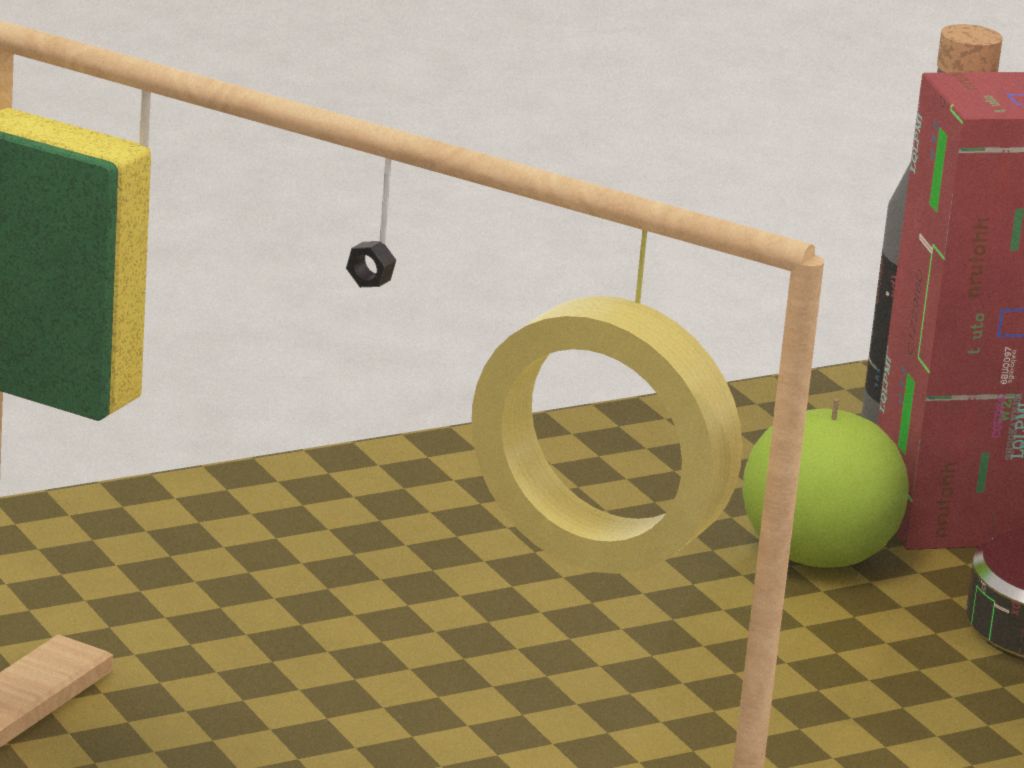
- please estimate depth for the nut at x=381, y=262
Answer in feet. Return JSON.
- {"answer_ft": 5.2}
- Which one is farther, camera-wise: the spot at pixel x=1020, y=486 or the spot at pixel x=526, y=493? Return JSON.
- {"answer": "spot at pixel x=1020, y=486"}
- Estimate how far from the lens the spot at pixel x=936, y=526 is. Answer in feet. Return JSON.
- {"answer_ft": 6.6}
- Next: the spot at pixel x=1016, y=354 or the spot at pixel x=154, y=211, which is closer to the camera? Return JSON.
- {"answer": "spot at pixel x=1016, y=354"}
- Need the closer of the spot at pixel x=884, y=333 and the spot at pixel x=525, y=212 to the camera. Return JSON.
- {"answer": "spot at pixel x=884, y=333"}
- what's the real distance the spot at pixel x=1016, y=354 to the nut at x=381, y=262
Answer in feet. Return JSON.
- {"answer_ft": 1.6}
